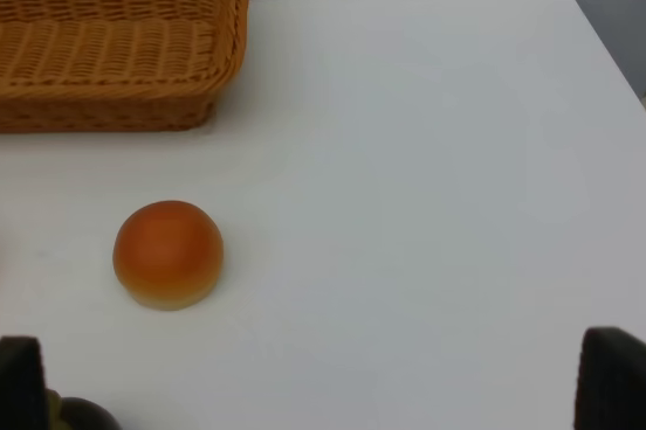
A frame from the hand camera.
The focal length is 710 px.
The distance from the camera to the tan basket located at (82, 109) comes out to fifty-two centimetres.
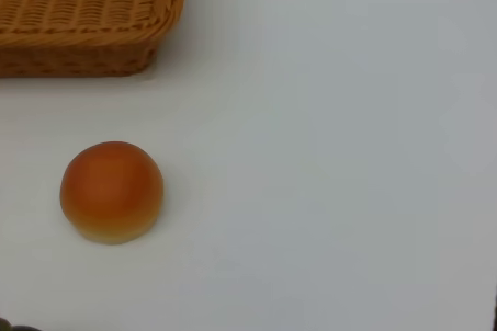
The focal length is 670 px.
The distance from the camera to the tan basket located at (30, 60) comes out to fifty-two centimetres.
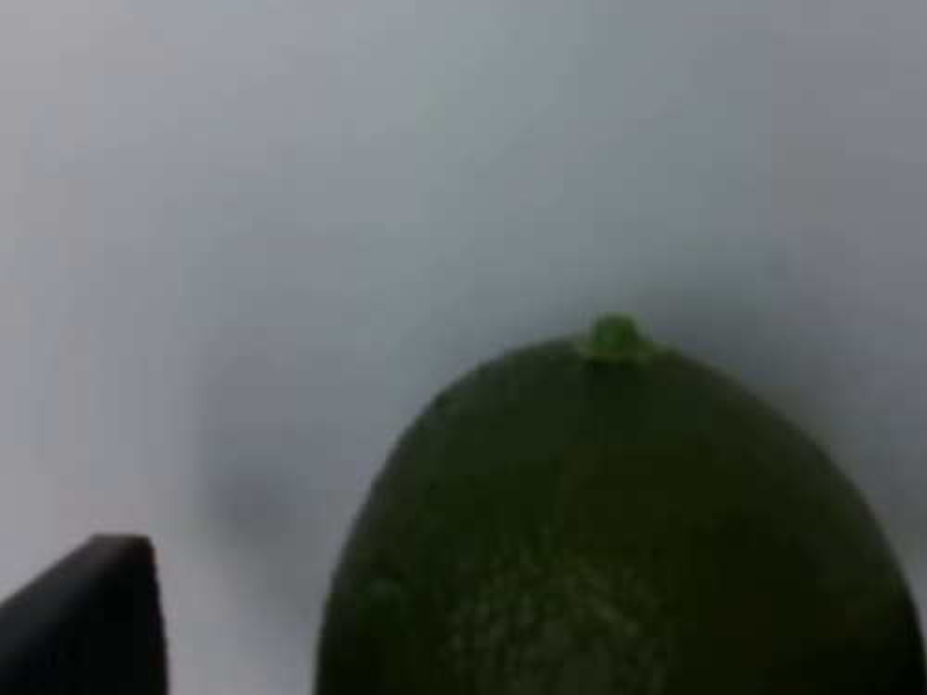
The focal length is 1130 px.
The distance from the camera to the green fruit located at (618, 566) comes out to nine centimetres.
